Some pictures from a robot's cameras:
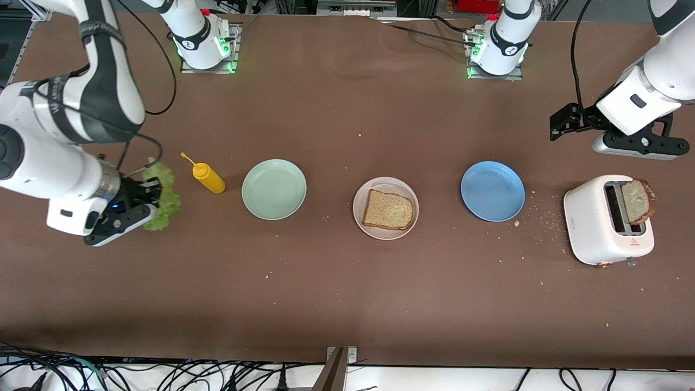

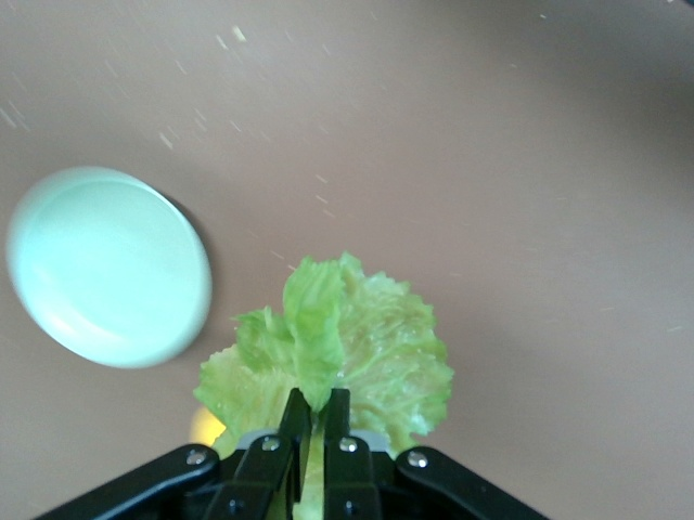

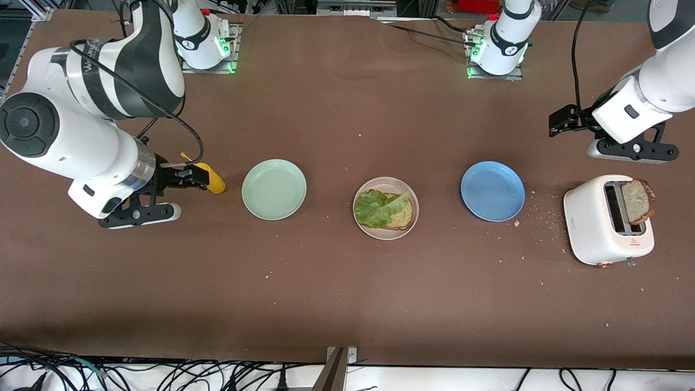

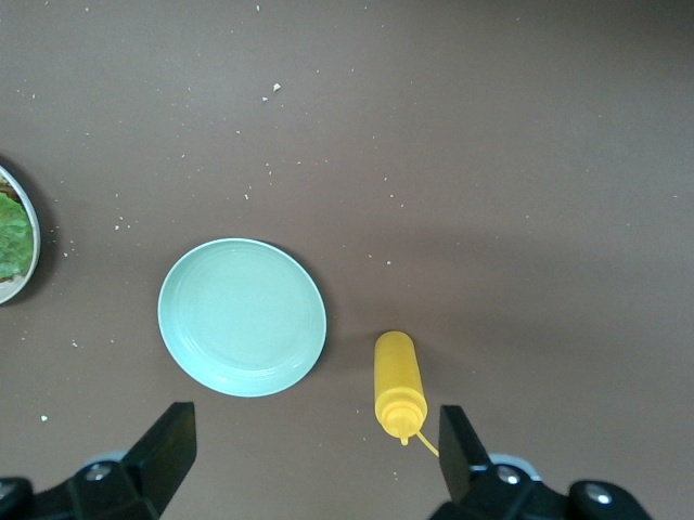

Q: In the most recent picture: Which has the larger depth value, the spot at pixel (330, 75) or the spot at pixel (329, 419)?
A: the spot at pixel (329, 419)
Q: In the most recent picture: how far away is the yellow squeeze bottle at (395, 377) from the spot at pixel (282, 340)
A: 17.6 cm
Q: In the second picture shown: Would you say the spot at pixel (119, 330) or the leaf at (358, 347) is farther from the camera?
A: the spot at pixel (119, 330)
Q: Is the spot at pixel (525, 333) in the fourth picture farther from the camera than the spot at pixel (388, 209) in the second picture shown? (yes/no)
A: yes
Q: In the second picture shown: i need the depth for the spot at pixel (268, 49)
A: 38.2 cm
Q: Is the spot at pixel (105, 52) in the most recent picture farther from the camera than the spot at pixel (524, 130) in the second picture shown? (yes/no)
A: yes
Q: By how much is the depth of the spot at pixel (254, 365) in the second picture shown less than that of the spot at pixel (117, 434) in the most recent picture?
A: 39.9 cm
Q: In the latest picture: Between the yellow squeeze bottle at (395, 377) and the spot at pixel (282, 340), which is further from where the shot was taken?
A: the spot at pixel (282, 340)
